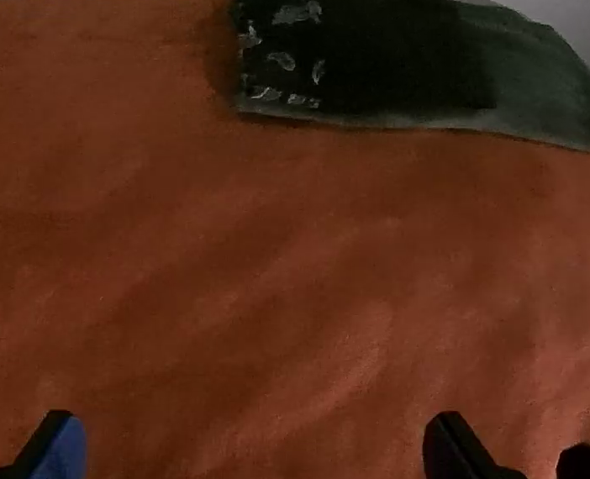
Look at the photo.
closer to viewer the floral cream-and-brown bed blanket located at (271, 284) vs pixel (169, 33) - Not found.
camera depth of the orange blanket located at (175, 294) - 36.5 centimetres.
